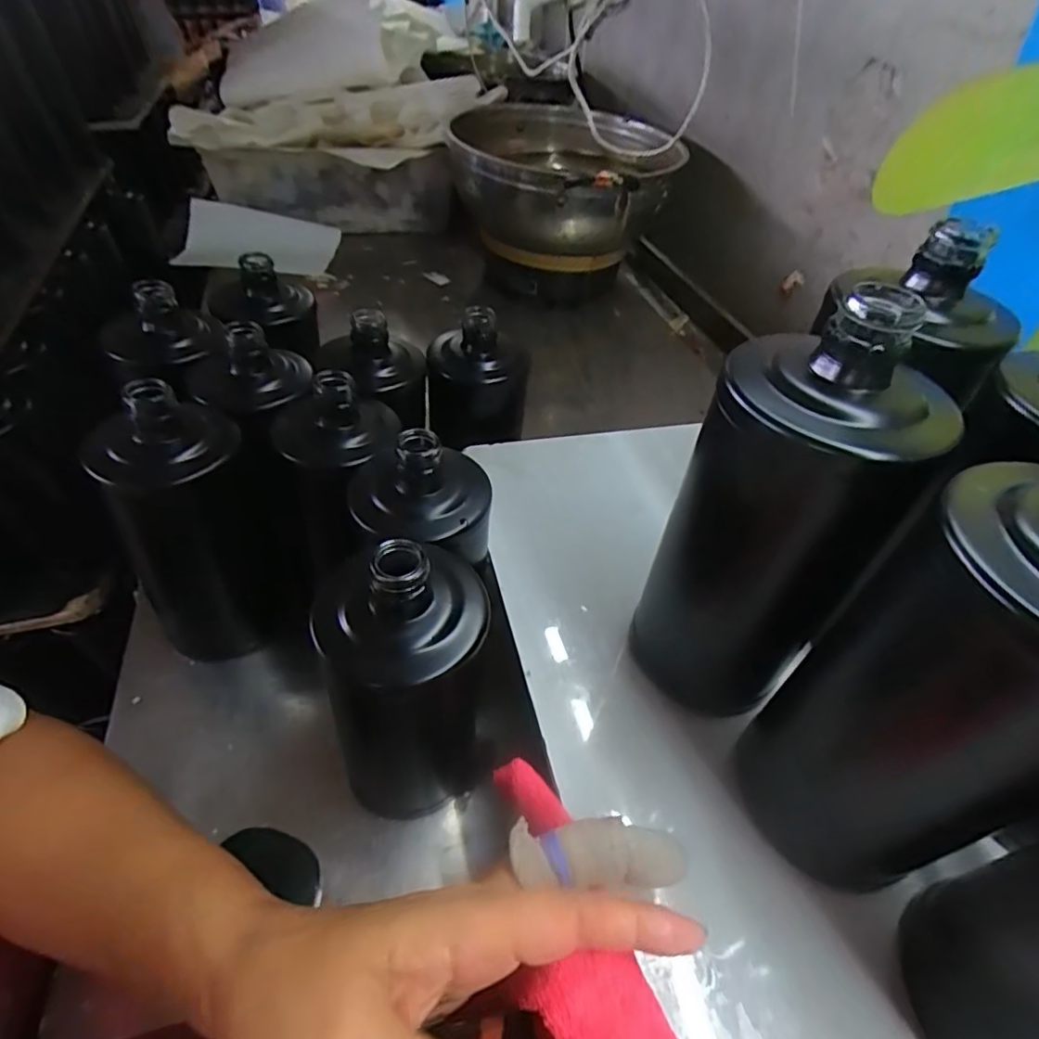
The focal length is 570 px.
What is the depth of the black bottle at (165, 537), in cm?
37.6
